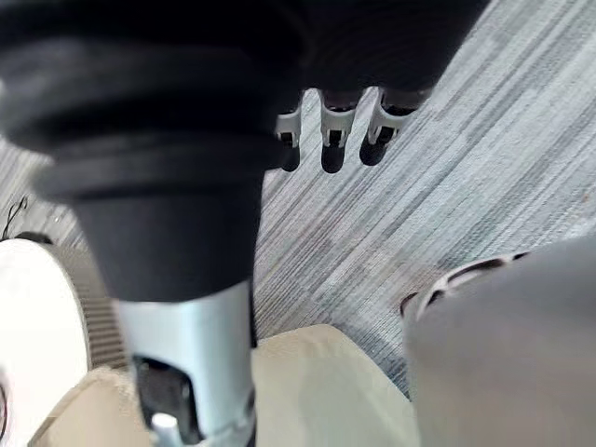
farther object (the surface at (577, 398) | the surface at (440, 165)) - the surface at (440, 165)
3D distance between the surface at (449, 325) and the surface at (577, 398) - 9.3 centimetres
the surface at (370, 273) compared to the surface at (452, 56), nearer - the surface at (452, 56)
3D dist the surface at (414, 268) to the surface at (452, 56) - 51.8 centimetres
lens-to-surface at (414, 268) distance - 53.9 centimetres
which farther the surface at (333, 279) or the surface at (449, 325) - the surface at (333, 279)
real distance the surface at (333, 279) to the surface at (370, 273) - 7.7 centimetres
